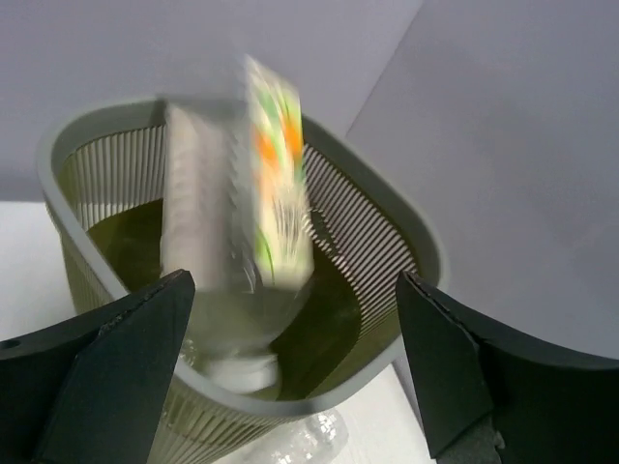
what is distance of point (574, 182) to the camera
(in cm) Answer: It's 37 centimeters away.
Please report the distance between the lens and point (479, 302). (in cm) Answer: Somewhere near 47 centimeters.
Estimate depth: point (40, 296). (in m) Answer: Around 0.45 meters.
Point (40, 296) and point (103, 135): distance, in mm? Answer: Approximately 292 millimeters.
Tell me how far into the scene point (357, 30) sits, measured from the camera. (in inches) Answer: Roughly 21 inches from the viewpoint.
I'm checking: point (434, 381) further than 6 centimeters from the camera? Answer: yes
